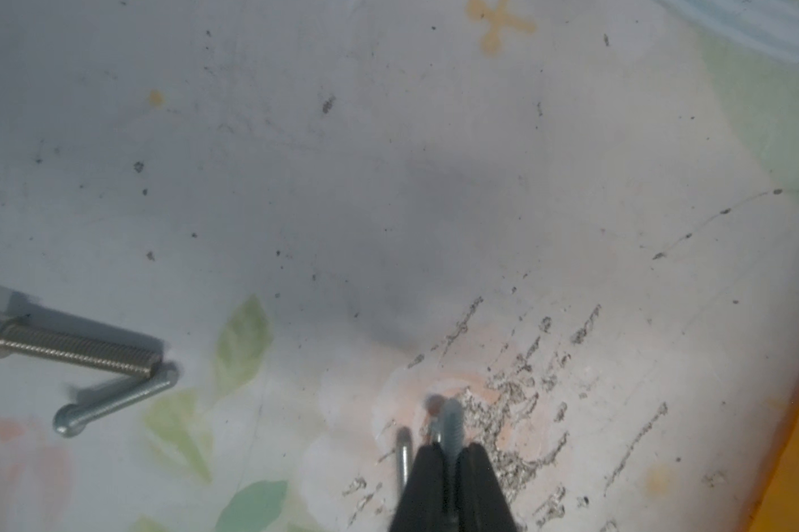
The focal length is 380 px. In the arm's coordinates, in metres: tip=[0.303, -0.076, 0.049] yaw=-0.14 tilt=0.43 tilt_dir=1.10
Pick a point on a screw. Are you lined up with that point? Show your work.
Screw: at (71, 417)
Where the gripper would land: (434, 379)
Offset right in the picture ~ -0.111 m
Offset up in the picture ~ -0.002 m
Picture right, in the arm's axes = (cos(yaw), sin(yaw)) = (cos(-0.14), sin(-0.14)) = (0.990, -0.140)
Picture up, in the arm's axes = (-sin(yaw), cos(yaw)) = (0.140, 0.990)
Move = offset right * picture right + offset up * picture up = -0.111 * (0.990, -0.140) + (-0.002) * (0.140, 0.990) = (-0.110, 0.014) m
Target = tip + move = (0.303, -0.076) + (-0.110, 0.014) = (0.193, -0.062) m
Length of the move = sqrt((-0.110)**2 + 0.014**2) = 0.111 m
Lined up (within 0.02 m)? 0.111 >= 0.02, so no
